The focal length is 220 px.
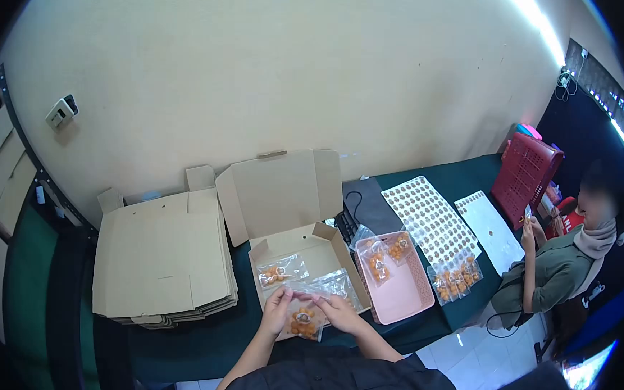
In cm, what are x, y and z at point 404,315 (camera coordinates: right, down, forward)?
(32.2, 41.3, 63.0)

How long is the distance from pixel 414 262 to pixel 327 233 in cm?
36.0

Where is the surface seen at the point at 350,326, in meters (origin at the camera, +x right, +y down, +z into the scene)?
(0.078, 0.259, 0.375)

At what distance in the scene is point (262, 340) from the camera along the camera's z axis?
364 millimetres

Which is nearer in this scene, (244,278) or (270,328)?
(270,328)

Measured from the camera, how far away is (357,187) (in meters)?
0.991

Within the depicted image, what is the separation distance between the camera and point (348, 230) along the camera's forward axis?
846 millimetres

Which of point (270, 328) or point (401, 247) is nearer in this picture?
point (270, 328)

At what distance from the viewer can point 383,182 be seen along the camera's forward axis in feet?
3.378

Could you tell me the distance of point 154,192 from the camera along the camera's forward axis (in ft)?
2.149

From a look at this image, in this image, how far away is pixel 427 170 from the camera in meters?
1.135

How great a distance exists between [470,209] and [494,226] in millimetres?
191

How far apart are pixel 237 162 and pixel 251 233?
28.1 centimetres

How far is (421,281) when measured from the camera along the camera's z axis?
2.319ft

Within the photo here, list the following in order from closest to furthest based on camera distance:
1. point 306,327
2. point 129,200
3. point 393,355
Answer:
point 393,355 < point 306,327 < point 129,200

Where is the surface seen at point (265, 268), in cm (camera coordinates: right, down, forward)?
(-16.7, 26.2, 74.6)

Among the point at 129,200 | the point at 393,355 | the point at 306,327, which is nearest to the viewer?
the point at 393,355

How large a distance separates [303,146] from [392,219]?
18.45 inches

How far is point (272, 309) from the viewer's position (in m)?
0.403

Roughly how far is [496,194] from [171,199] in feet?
5.758

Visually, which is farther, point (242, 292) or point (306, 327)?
point (242, 292)

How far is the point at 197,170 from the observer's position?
65.4cm

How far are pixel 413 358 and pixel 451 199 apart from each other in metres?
0.973
